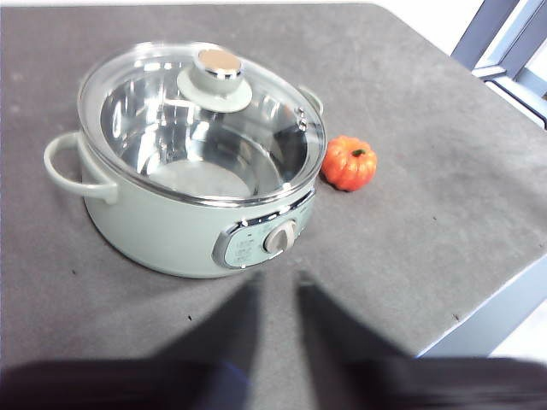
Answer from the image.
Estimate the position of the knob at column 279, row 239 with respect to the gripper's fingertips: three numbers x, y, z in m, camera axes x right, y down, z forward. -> [0.000, 0.006, 0.243]
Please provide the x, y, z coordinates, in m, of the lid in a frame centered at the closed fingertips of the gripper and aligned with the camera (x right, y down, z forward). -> [-0.106, -0.131, 0.350]
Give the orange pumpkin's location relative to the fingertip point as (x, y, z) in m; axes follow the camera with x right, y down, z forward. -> [0.096, -0.081, 0.412]
